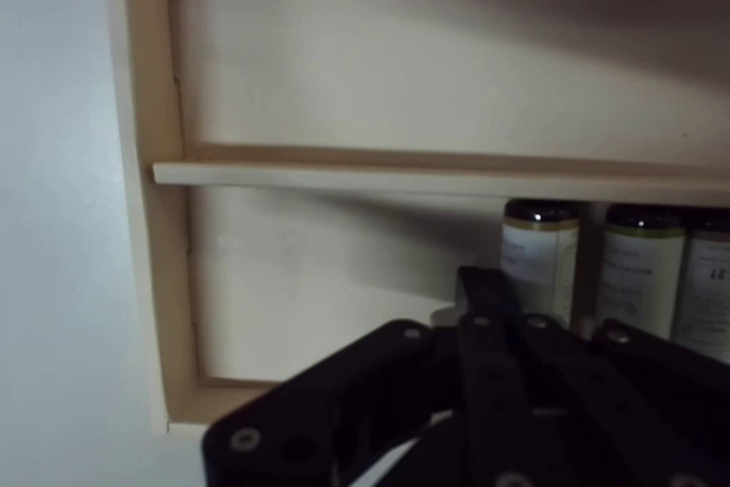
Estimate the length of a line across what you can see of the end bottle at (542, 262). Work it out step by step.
Real size ≈ 2.4 cm
Edge pixels: (500, 259), (575, 265)
Size in pixels = sqrt((575 - 500)^2 + (265 - 259)^2) = 75 px
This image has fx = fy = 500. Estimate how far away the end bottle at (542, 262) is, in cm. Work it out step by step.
Distance from the camera = focal length * real size / size in pixels = 500 * 2.4 / 75 = 16.0 cm
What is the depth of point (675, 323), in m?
0.169
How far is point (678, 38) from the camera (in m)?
0.161
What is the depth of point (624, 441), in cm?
7.9
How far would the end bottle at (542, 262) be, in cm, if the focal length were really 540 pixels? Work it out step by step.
Distance from the camera = focal length * real size / size in pixels = 540 * 2.4 / 75 = 17.3 cm
